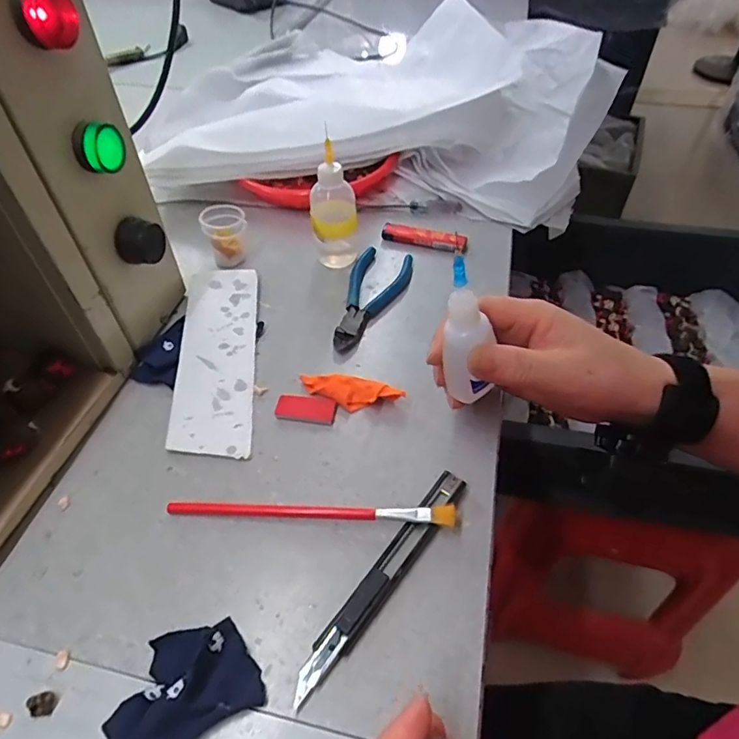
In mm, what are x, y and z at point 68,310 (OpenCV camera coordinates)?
(-191, -37, 323)

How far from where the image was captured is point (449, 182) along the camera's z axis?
52.6cm

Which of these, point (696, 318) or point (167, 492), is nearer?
point (167, 492)

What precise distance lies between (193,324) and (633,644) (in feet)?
2.715

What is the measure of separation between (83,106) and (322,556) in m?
0.294

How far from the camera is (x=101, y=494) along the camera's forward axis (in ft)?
1.025

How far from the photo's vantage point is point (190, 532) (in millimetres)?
297

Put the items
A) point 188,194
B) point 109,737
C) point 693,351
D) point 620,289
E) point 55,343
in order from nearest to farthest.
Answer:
point 109,737
point 55,343
point 188,194
point 693,351
point 620,289

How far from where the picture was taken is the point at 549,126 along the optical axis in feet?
1.940

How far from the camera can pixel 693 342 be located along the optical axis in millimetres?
696

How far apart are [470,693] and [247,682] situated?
0.348ft

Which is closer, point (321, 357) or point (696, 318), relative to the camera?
point (321, 357)

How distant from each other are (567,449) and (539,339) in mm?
212

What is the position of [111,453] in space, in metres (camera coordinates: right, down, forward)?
(-0.167, 0.055, 0.330)

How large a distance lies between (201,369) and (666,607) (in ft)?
2.443

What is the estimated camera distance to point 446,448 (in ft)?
1.105

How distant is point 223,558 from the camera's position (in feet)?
0.937

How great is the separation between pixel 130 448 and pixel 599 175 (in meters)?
1.776

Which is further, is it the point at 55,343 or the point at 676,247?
the point at 676,247

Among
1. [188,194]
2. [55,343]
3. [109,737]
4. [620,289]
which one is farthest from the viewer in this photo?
[620,289]

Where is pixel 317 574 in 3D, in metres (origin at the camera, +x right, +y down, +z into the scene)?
(-0.028, 0.112, 0.277)

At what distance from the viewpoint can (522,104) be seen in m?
0.631

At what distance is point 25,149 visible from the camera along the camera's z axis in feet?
0.871
